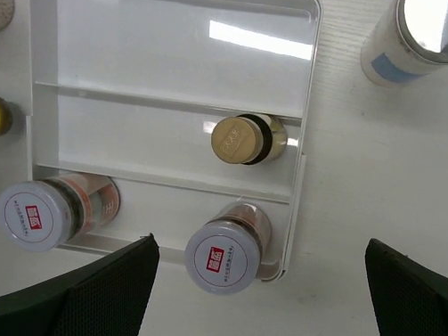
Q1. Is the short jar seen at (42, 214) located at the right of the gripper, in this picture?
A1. no

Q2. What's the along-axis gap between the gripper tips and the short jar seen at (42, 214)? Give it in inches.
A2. 3.8 in

